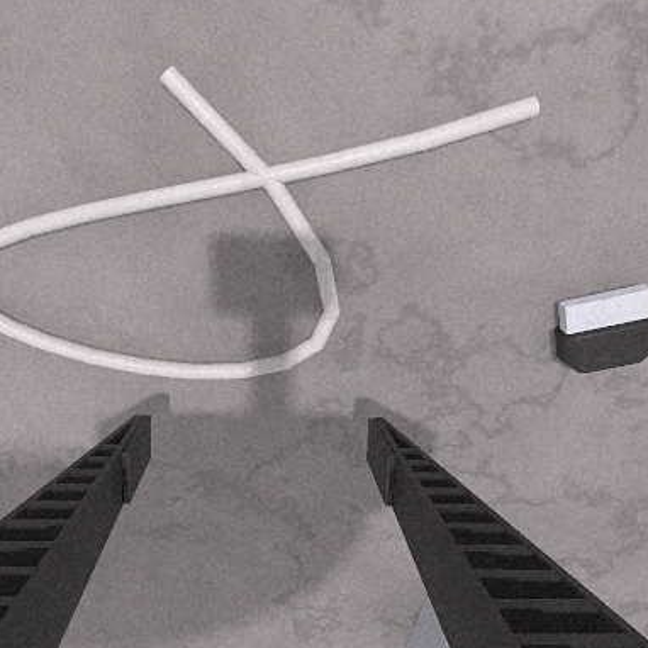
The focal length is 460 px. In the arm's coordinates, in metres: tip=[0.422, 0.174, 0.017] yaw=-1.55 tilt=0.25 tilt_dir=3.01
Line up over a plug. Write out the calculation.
Plug: pixel (608, 329)
Going straight down, the gripper lands at: (263, 382)
Gap right in the image ≈ 0.122 m
Gap up in the image ≈ 0.034 m
Image right, in the arm's axes = (cos(yaw), sin(yaw)) = (cos(-1.55), sin(-1.55)) = (0.021, -1.000)
Image up, in the arm's axes = (-sin(yaw), cos(yaw)) = (1.000, 0.021)
Move = gap right · image right + gap up · image up = 0.122 · (0.021, -1.000) + 0.034 · (1.000, 0.021) = (0.037, -0.121) m
Goal = tip + move = (0.422, 0.174) + (0.037, -0.121) = (0.459, 0.053) m
Distance to move = √(0.037² + (-0.121)²) = 0.127 m
Lined up already (within 0.02 m)? 0.127 ≥ 0.02, so no
